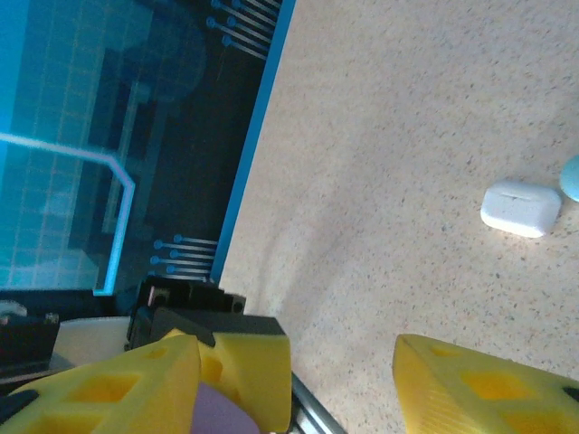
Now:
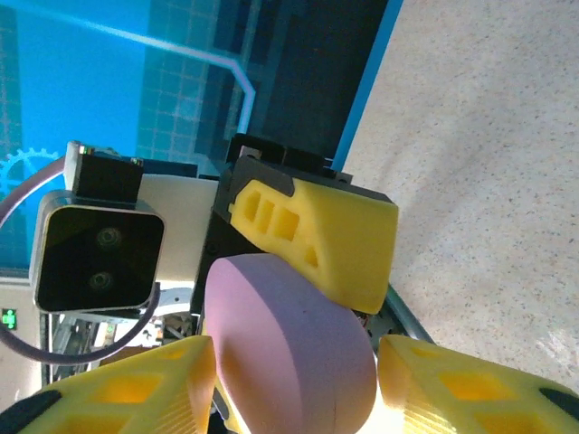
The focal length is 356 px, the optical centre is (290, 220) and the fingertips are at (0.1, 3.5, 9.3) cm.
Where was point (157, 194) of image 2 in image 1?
[68, 341]
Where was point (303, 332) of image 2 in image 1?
out of view
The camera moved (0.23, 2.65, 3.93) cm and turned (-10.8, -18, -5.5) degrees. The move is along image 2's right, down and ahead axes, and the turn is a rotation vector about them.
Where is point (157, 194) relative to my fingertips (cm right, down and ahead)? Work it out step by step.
In image 1: (68, 341)
Lens distortion: small
With the camera's turn undone = (68, 341) rotated by (10.8, 18, 5.5) degrees = (201, 246)
Disparity in y = 246 - 194 = 52 px
Pixels from centre = 246 - 220 = 26 px
Depth = (focal length · move down - pixels from centre · move ahead) / disparity = (356 · 2.65 - 26 · 3.93) / 52 = (943.4 - 102.18) / 52 = 841.22 / 52 = 16.2 cm
Right of the camera = (x - centre x) · depth / focal length = (157 - 290) · 16.2 / 356 = -6.1 cm
Down from the camera = (y - centre y) · depth / focal length = (194 - 220) · 16.2 / 356 = -1.2 cm
Offset = (right, down, depth) - fingertips = (-6.1, -1.2, 16.2) - (0.1, 3.5, 9.3) = (-6.2, -4.7, 6.9) cm
Would closing now pinch that exact spot? no
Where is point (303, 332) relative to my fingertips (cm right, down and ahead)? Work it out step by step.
In image 1: out of view, so can't triangulate
Depth by eye ≈ 7.8 cm
Right of the camera = (x - centre x) · depth / focal length = (303 - 290) · 7.8 / 356 = 0.3 cm
Down from the camera = (y - centre y) · depth / focal length = (332 - 220) · 7.8 / 356 = 2.5 cm
Offset = (right, down, depth) - fingertips = (0.3, 2.5, 7.8) - (0.1, 3.5, 9.3) = (0.2, -1.0, -1.5) cm
Would closing now pinch that exact spot? maybe
